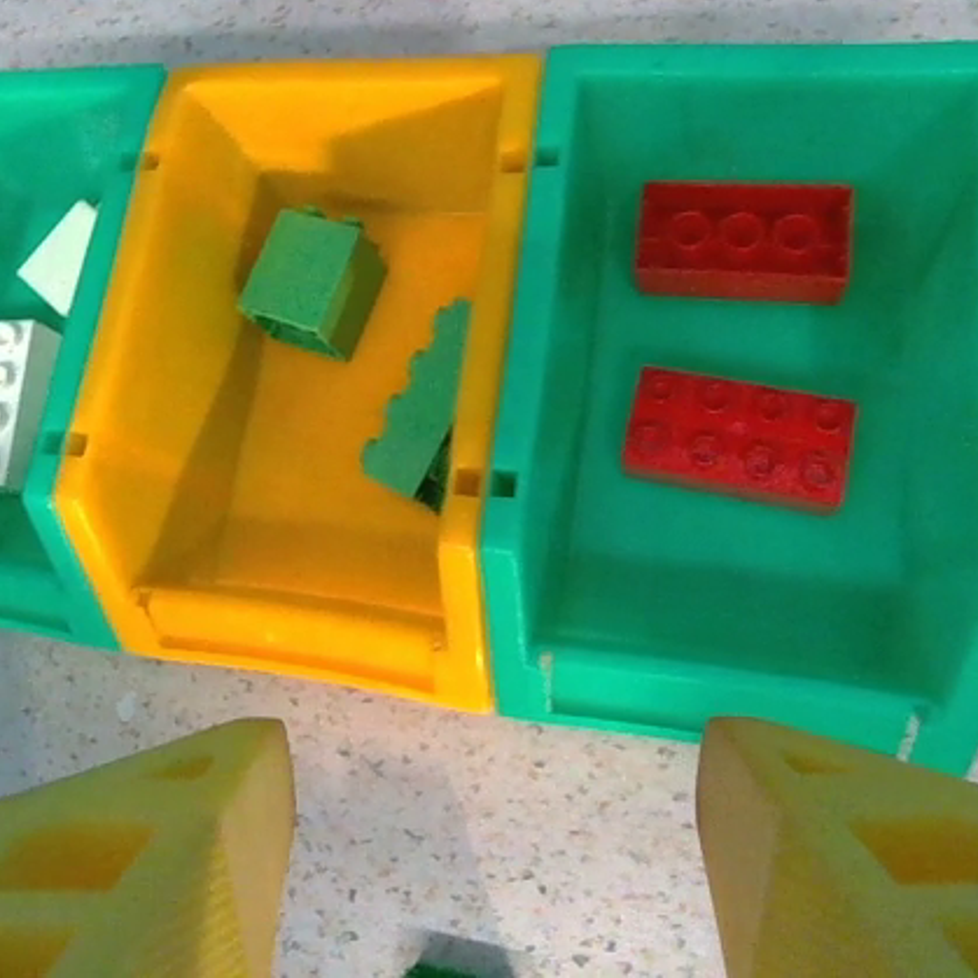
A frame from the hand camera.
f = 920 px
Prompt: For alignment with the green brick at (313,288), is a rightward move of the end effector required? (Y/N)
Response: N

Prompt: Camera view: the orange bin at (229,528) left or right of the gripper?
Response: My answer: left.

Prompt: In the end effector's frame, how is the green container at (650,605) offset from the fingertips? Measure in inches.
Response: Move 2.0 inches right, 4.0 inches down and 6.3 inches forward.

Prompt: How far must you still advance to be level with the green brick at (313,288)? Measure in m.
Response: 0.222 meters along the approach axis.

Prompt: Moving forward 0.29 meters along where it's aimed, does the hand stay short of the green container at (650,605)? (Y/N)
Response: N

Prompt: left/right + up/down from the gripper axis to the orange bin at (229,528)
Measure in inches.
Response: In the tool frame, pointing the fingers straight at the orange bin at (229,528) calls for a shift of 3.5 inches left and 3.9 inches down.

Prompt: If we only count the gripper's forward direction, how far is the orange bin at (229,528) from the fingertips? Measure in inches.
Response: Around 7.9 inches forward.

